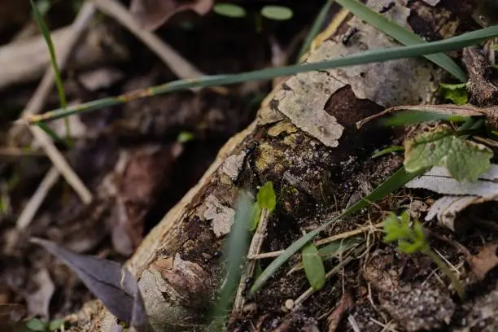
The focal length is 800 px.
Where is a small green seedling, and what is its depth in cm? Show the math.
Pixel: (447, 155)
Opposite edges: (404, 147), (490, 161)
Apparent size = √((490 - 404)² + (161 - 147)²) = 87 px
Physical size ≈ 2.1 cm
Depth = focal length × physical size / apparent size = 800 × 2.1 / 87 = 19.3 cm
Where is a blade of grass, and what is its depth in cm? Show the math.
Pixel: (351, 209)
Opposite edges: (251, 289), (425, 170)
Apparent size = √((425 - 251)² + (289 - 170)²) = 211 px
Physical size ≈ 5.2 cm
Depth = focal length × physical size / apparent size = 800 × 5.2 / 211 = 19.7 cm
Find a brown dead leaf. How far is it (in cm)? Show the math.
Pixel: (138, 191)
Opposite edges: (116, 250), (156, 146)
Apparent size = √((156 - 116)² + (250 - 146)²) = 111 px
Physical size ≈ 4.1 cm
Depth = focal length × physical size / apparent size = 800 × 4.1 / 111 = 29.5 cm
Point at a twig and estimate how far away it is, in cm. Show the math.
Pixel: (319, 242)
Opposite edges: (247, 258), (382, 224)
Apparent size = √((382 - 247)² + (258 - 224)²) = 139 px
Physical size ≈ 3.5 cm
Depth = focal length × physical size / apparent size = 800 × 3.5 / 139 = 20.1 cm
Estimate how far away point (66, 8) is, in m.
0.335
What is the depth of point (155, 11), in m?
0.293
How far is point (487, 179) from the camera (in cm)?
19.0
